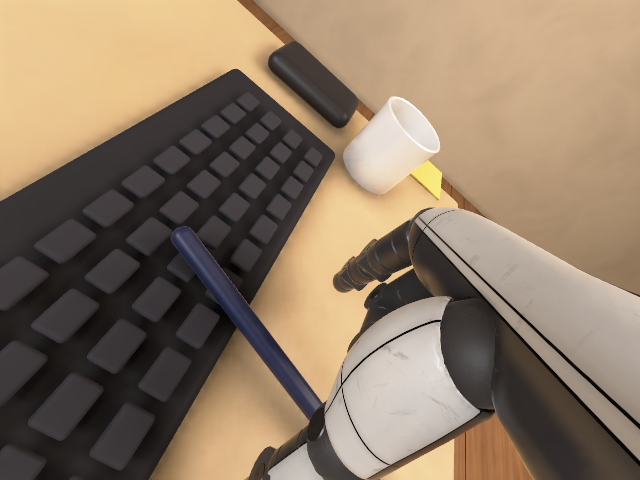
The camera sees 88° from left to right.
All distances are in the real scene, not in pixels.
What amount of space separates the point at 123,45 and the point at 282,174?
0.654 feet

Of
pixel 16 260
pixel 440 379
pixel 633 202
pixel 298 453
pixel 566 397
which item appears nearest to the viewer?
pixel 566 397

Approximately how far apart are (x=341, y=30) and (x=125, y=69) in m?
2.23

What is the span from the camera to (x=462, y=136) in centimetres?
235.3

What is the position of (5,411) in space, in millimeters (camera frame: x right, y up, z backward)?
(-143, -78, -150)

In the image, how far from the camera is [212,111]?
326 millimetres

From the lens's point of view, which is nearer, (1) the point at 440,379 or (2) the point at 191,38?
(1) the point at 440,379

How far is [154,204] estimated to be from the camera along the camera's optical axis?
242 millimetres

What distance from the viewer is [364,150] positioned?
1.371 feet

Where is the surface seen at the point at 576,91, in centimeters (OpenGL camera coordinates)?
(154.3, 89.3, -198.5)

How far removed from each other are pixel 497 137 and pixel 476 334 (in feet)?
8.54

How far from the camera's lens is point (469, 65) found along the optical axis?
2065 mm

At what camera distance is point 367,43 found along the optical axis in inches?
84.93

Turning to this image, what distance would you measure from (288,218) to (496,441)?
168.2 centimetres

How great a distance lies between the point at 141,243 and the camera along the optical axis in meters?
0.21

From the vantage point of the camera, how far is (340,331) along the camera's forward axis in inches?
12.10

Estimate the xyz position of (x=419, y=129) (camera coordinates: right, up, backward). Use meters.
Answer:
(0.136, 0.151, -0.450)

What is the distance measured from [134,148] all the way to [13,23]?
15.0 centimetres

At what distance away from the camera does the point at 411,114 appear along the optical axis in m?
0.44

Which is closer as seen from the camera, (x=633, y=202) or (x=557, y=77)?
(x=557, y=77)

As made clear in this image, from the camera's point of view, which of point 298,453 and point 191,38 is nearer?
point 298,453

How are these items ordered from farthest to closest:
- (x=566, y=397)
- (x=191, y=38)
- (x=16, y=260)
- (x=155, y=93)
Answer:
(x=191, y=38) > (x=155, y=93) > (x=16, y=260) > (x=566, y=397)

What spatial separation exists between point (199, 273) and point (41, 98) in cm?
19.1
